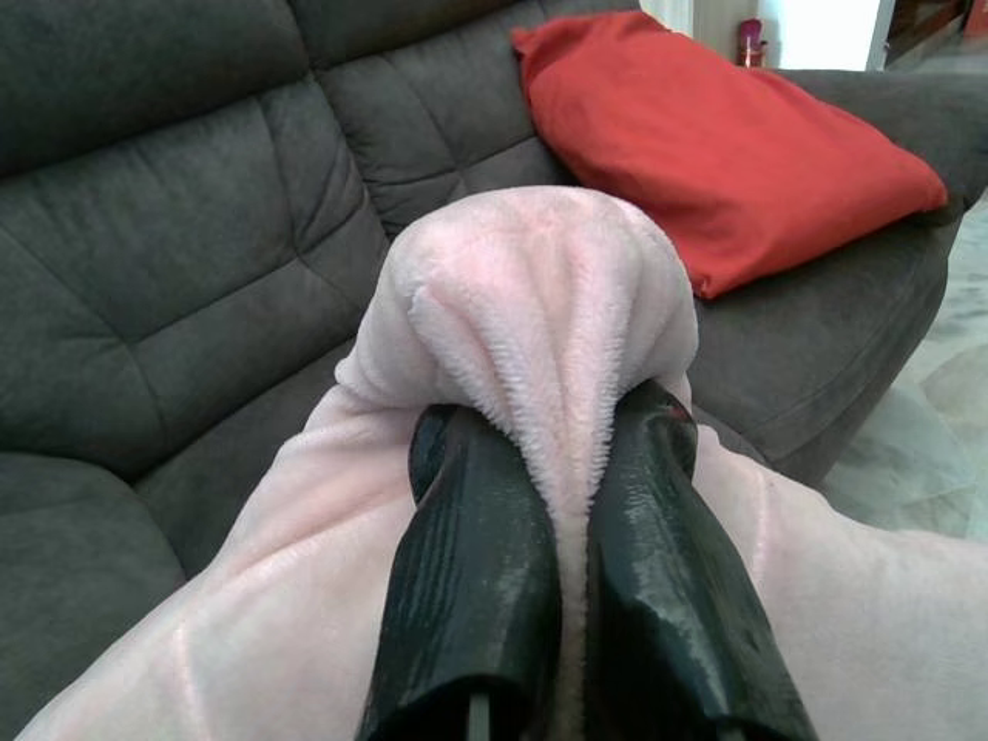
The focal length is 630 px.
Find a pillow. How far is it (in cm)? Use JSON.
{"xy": [760, 176], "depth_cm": 77.9}
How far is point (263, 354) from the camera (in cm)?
75.0
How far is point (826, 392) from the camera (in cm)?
69.2
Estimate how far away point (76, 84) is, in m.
0.620
